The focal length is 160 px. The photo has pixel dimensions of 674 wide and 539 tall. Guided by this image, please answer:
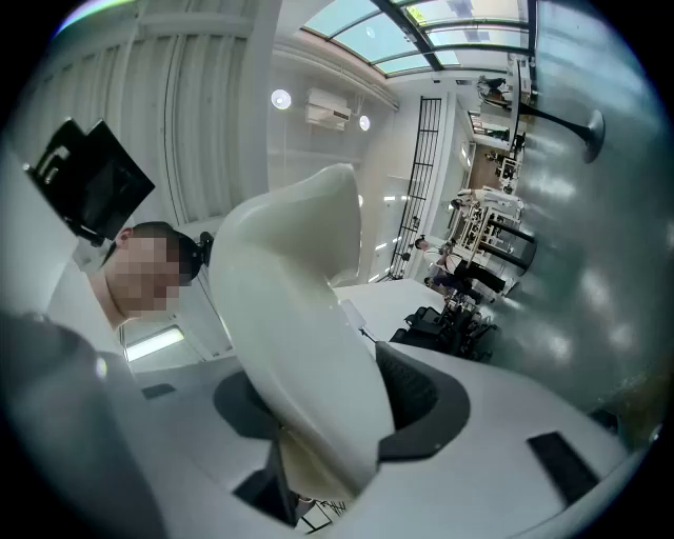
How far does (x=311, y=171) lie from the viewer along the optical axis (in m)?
4.757

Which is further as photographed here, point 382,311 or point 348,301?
point 382,311

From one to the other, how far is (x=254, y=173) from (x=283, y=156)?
3.670m

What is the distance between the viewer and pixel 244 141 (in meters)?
1.065

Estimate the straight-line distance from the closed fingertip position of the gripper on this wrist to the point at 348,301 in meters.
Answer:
1.943

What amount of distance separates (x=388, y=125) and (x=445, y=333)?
6.944 metres

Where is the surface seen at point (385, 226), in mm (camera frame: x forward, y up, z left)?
(7176, 1777, -2262)

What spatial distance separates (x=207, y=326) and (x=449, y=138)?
737.6 cm

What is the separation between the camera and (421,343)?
1.878m

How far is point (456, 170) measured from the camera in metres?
4.684

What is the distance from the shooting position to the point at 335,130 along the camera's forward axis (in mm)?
4307

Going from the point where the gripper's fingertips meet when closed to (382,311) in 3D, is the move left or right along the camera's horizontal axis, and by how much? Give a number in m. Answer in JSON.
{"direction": "right", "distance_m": 0.976}

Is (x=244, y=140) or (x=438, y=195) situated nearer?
(x=244, y=140)

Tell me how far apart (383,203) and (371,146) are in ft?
7.946

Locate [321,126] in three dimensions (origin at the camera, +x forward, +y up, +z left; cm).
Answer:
(400.4, 425.4, 48.5)

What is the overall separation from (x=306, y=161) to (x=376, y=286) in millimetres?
4361

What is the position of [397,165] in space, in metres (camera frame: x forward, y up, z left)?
(5.444, 3.874, -2.344)

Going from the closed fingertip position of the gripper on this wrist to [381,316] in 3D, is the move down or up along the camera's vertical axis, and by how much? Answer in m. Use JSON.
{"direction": "down", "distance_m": 1.000}

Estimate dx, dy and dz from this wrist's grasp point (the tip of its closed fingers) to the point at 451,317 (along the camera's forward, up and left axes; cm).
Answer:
(218.6, -83.5, -192.5)

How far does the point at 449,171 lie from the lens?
4356 millimetres

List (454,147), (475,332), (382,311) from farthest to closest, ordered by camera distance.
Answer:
(454,147)
(382,311)
(475,332)

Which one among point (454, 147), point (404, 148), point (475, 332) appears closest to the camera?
point (475, 332)

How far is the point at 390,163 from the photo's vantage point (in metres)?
5.649

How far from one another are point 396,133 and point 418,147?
110.6 cm

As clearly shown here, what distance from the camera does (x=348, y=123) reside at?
4343mm

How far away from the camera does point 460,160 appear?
463.4cm
